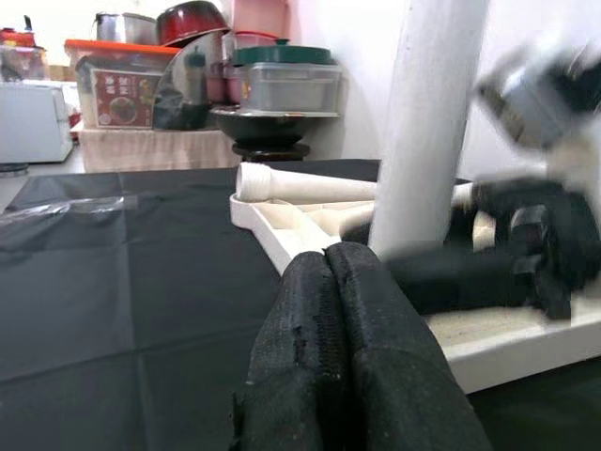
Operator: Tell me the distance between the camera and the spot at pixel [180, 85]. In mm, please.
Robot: approx. 1216 mm
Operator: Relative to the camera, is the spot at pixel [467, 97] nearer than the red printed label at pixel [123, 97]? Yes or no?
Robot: yes
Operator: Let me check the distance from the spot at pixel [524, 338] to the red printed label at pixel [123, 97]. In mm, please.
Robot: approx. 1212 mm
